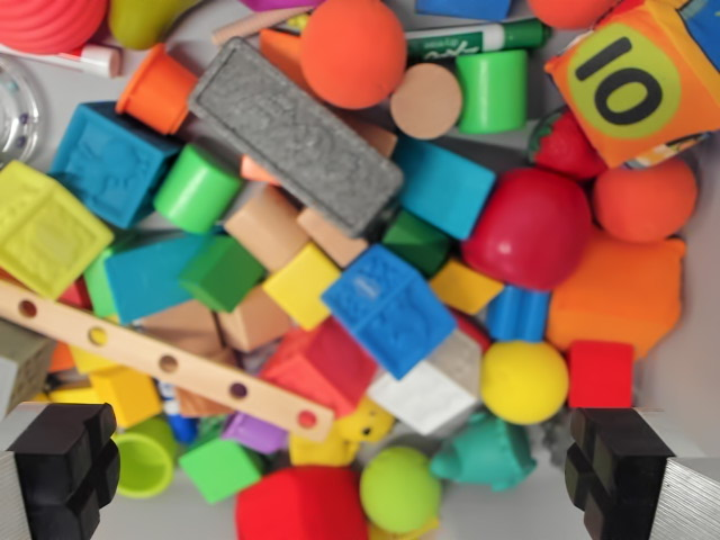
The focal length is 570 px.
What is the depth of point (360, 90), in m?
0.318
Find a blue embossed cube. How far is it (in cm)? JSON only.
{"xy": [384, 303], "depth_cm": 34.0}
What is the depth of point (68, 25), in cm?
34.0
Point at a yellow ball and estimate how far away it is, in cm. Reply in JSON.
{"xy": [523, 376], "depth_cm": 39.5}
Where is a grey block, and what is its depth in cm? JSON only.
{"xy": [255, 107], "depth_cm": 33.4}
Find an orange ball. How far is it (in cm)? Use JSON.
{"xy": [644, 205], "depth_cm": 35.0}
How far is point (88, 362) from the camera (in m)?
0.430
